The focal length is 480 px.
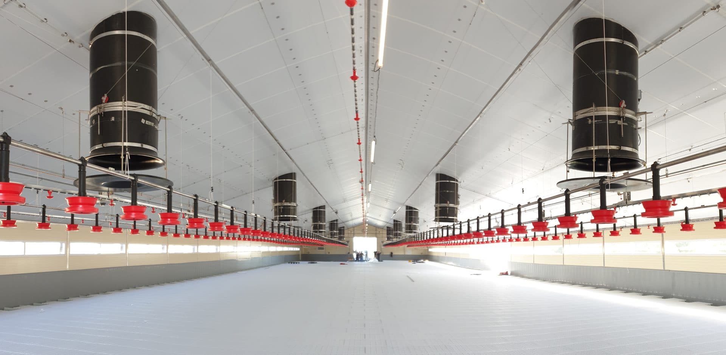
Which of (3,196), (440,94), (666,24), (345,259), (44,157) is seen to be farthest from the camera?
(345,259)

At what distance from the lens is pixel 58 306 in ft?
45.5

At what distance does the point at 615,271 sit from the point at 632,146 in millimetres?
15174

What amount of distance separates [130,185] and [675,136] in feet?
42.4

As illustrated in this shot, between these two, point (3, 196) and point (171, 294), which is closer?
point (3, 196)

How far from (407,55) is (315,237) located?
29135 mm

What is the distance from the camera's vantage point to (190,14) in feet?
31.6

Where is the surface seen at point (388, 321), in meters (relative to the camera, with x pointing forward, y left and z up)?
(10.96, -0.59, -3.26)

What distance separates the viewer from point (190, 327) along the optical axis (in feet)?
32.3

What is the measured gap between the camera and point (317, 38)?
1255 centimetres

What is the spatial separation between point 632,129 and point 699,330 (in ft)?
15.0

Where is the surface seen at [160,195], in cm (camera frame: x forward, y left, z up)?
(2125, 888, -80)

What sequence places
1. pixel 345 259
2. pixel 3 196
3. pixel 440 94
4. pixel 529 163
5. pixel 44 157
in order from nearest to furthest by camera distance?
pixel 3 196 → pixel 44 157 → pixel 440 94 → pixel 529 163 → pixel 345 259

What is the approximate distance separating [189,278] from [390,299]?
14500 mm

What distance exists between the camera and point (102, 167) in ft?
24.4

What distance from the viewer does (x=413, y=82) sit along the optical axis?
15031mm

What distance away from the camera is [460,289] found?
20.0 meters

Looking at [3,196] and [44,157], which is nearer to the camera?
[3,196]

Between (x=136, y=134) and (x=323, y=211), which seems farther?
(x=323, y=211)

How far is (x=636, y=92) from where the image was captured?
30.2 feet

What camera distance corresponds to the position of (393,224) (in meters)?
69.1

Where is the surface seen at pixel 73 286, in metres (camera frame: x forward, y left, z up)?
(16.50, 9.87, -3.70)

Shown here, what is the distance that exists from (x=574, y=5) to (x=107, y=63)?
8671 millimetres
